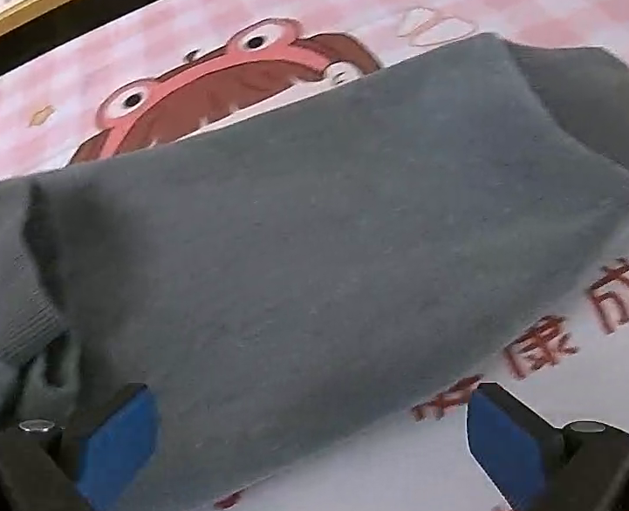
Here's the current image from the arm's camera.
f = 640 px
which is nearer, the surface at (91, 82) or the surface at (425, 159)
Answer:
The surface at (425, 159)
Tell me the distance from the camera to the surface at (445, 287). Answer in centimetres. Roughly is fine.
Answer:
About 22 cm
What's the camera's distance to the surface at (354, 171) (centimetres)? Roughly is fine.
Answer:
About 27 cm
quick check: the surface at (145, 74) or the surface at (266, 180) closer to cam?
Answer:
The surface at (266, 180)
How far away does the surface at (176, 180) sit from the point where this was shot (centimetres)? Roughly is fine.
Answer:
About 30 cm
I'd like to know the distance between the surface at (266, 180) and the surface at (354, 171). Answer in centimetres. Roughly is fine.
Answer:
About 4 cm
